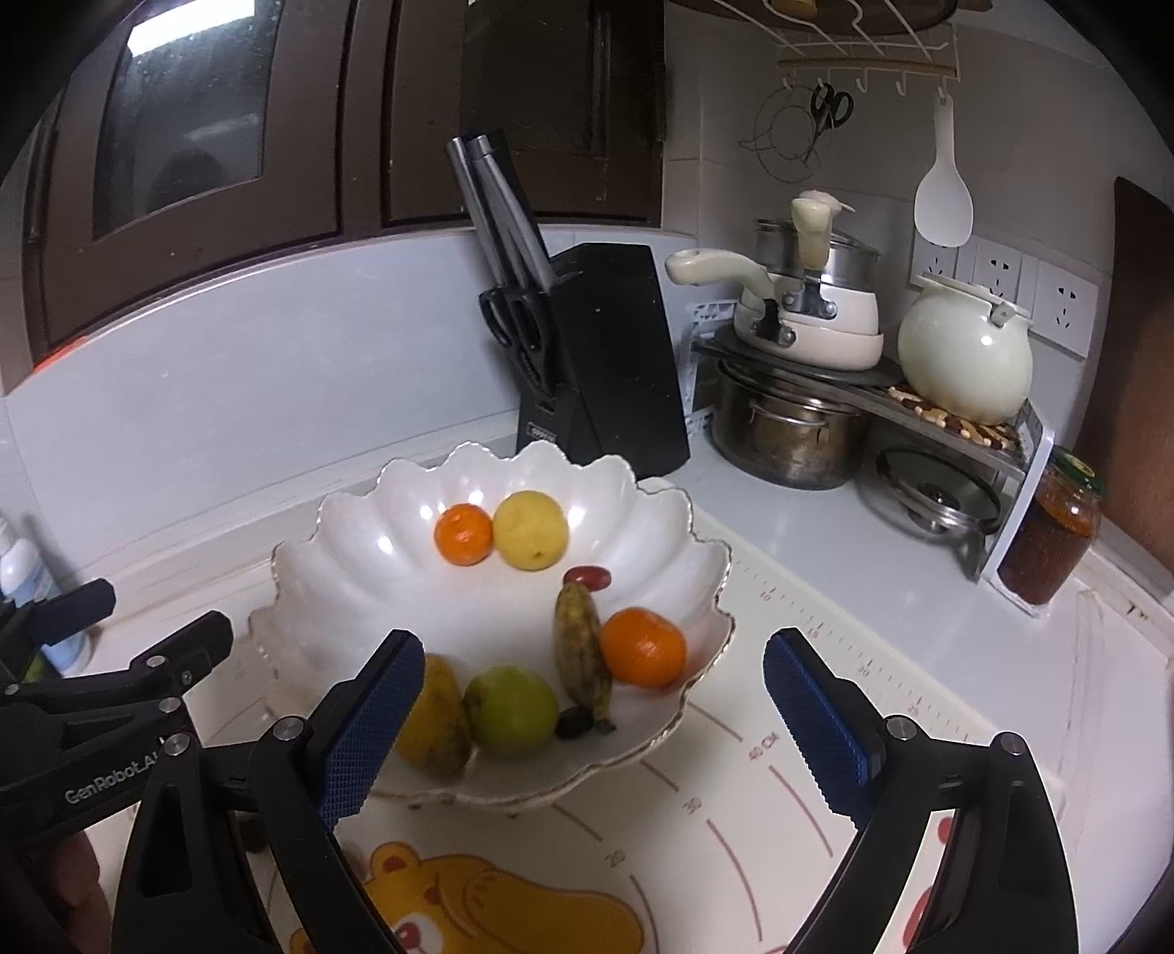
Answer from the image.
When the yellow fruit at (532,534) and the knife block are compared by distance to the camera, the closer is the yellow fruit.
The orange at (646,650) is roughly 1.9 inches across.
From the image, the width of the yellow fruit at (532,534) is estimated at 2.1 inches.
The depth of the white scalloped bowl is 12.0 inches.
